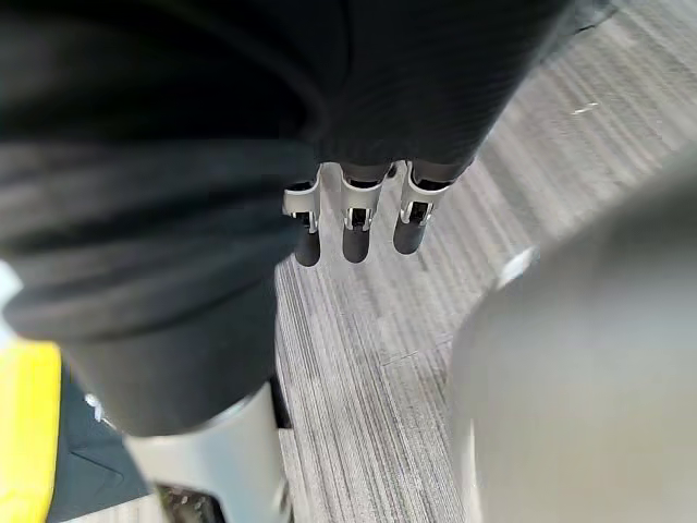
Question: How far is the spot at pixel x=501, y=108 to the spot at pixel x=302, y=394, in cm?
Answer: Roughly 69.6 cm

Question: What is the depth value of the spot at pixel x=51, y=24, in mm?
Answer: Roughly 33 mm

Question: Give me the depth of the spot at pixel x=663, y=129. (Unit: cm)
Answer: Roughly 46.5 cm

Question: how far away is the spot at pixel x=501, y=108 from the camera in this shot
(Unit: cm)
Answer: Roughly 7.5 cm

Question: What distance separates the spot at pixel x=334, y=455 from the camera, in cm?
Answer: Roughly 62.5 cm

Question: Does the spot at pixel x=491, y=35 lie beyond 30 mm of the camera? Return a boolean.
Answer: True

